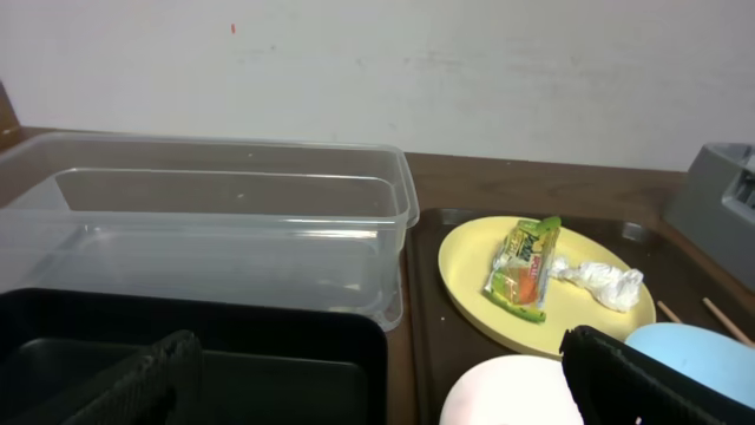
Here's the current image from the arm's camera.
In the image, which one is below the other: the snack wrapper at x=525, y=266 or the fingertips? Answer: The fingertips.
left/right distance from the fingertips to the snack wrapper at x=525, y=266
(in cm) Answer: Right by 14.1 cm.
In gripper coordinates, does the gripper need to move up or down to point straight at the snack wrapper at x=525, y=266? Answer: Down.
